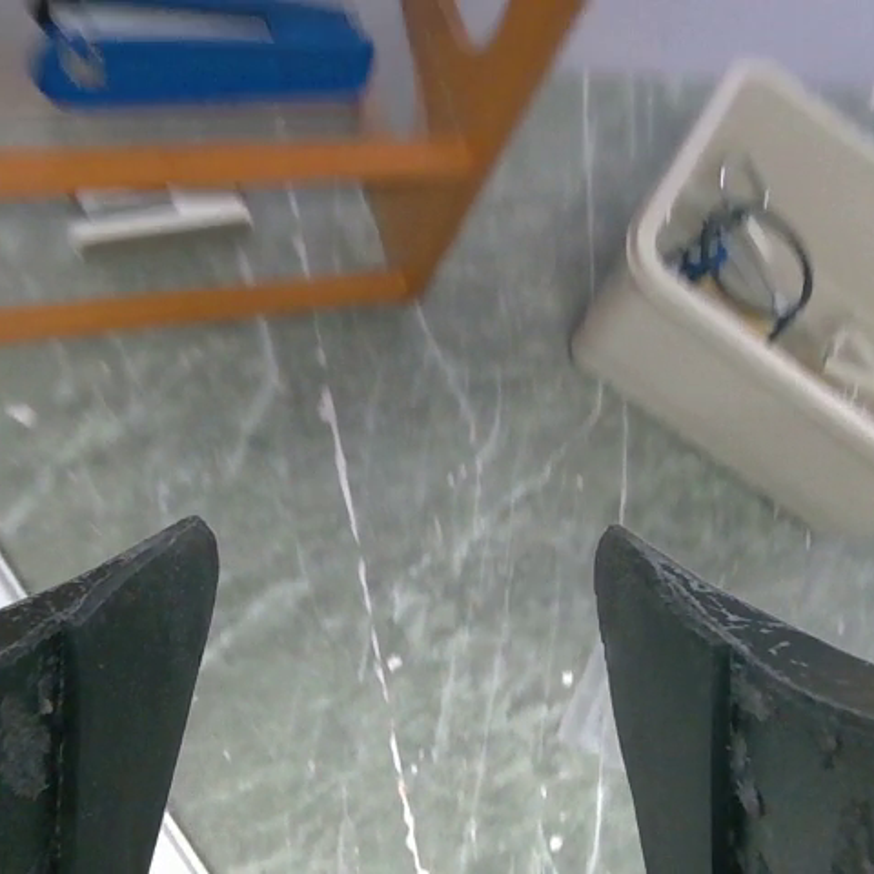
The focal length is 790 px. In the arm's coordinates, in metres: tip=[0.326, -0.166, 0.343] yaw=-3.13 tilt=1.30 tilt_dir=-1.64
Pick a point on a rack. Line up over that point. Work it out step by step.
Rack: at (419, 173)
Where the gripper would land: (253, 687)
Offset right in the image: about 0.044 m
Offset up in the image: about 0.238 m
Image right, in the arm's axes = (cos(yaw), sin(yaw)) = (cos(-3.13), sin(-3.13)) = (-1.000, -0.012)
Image up, in the arm's axes = (-sin(yaw), cos(yaw)) = (0.012, -1.000)
Move = offset right * image right + offset up * image up = 0.044 * (-1.000, -0.012) + 0.238 * (0.012, -1.000) = (-0.041, -0.239) m
Target = tip + move = (0.326, -0.166) + (-0.041, -0.239) = (0.285, -0.405) m
Length of the move = sqrt((-0.041)^2 + (-0.239)^2) = 0.242 m
Lined up to begin with (within 0.02 m)? 0.242 >= 0.02, so no
